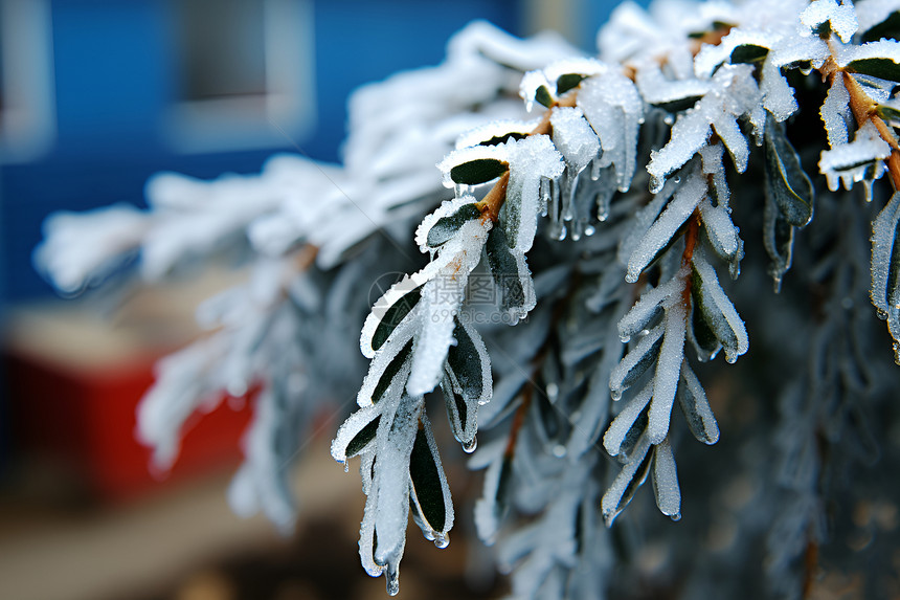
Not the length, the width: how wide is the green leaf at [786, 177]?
~0.8 centimetres
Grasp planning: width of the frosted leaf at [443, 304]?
~0.7 centimetres
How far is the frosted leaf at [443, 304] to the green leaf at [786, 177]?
~7.6 centimetres
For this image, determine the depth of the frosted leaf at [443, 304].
~19.6 centimetres
